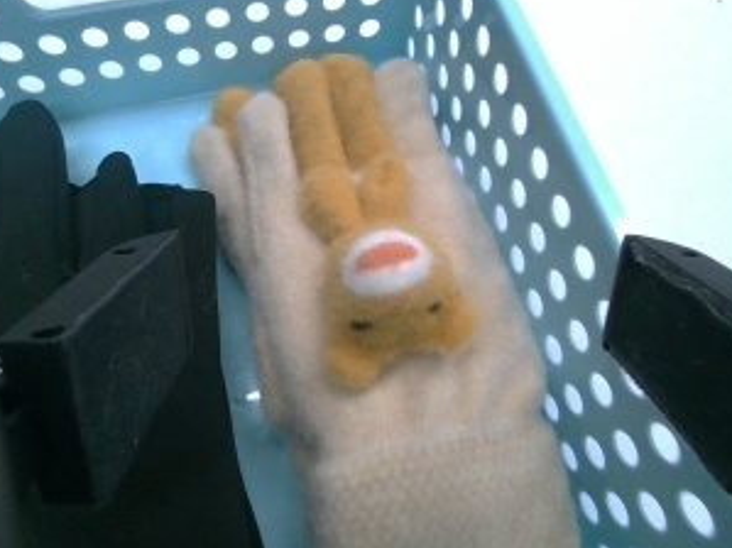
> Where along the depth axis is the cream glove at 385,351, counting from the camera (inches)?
Maybe 5.5 inches.
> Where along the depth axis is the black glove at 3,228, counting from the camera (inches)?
Maybe 6.6 inches.
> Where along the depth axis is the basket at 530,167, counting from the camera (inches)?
Maybe 6.0 inches.
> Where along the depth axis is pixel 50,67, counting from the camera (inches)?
Maybe 7.8 inches.
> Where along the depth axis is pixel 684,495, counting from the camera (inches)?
Maybe 4.2 inches.
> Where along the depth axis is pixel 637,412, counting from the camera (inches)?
Maybe 4.5 inches.
